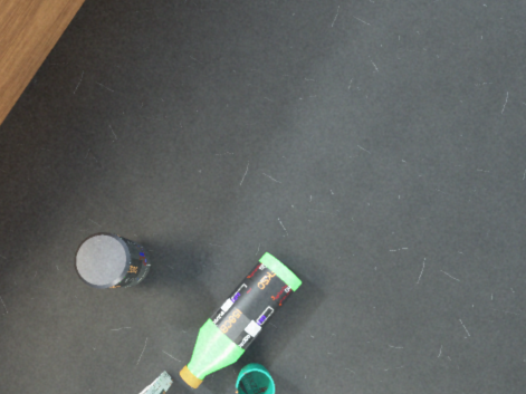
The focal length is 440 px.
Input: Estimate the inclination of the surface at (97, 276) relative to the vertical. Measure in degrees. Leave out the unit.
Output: 90
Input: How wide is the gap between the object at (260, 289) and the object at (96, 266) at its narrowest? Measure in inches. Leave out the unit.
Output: 4.2
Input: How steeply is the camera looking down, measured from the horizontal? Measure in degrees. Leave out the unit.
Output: 79
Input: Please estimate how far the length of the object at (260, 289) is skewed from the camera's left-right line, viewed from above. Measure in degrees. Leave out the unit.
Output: 49
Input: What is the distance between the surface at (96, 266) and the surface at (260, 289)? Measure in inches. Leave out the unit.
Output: 8.0
